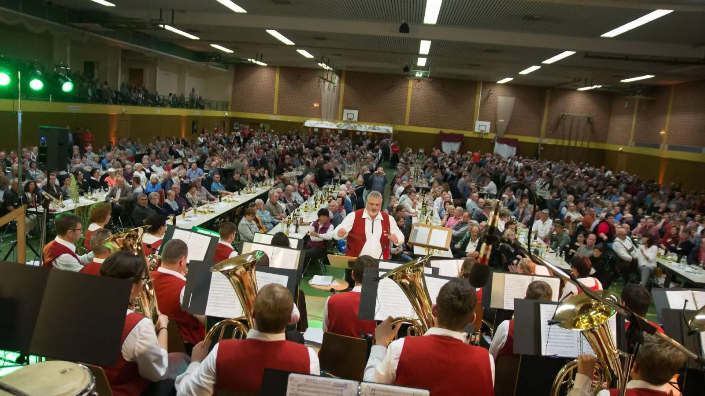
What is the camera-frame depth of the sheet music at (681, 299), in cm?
547.3
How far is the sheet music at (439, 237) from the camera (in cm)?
756.2
